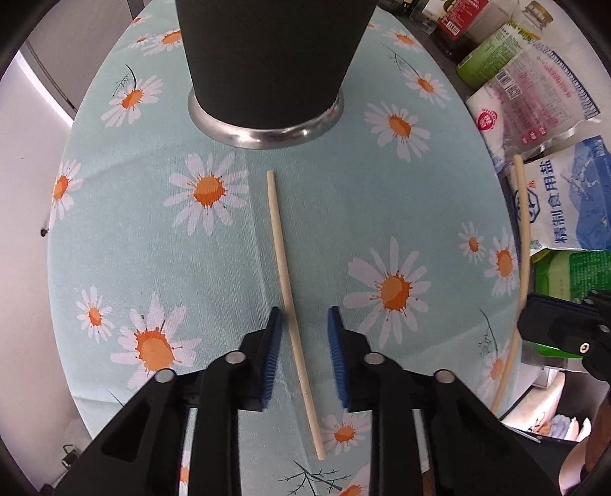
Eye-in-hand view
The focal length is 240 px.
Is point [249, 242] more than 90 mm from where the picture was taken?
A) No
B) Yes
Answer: B)
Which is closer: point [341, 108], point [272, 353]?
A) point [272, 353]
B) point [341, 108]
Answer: A)
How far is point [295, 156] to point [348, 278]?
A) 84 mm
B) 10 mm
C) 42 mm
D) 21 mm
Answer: A)
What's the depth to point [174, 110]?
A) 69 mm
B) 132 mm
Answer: B)
